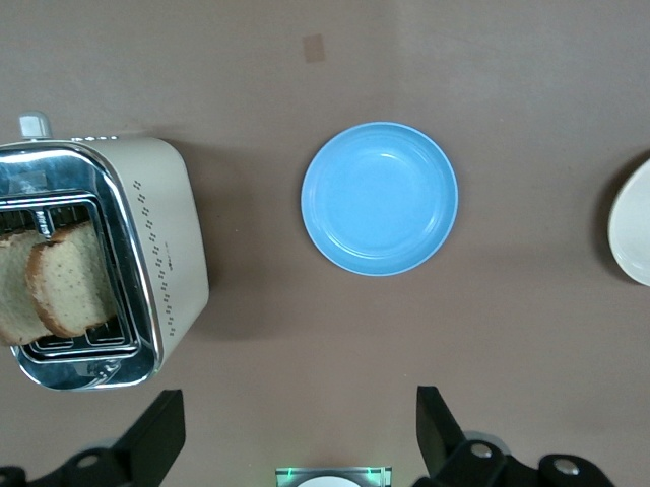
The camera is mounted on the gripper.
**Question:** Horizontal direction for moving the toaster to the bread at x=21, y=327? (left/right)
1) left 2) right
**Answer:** 1

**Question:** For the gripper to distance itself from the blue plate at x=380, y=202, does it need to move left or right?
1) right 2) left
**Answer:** 2

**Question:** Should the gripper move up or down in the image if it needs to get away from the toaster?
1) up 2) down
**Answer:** 2

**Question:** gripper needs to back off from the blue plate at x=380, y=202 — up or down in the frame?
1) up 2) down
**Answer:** 2

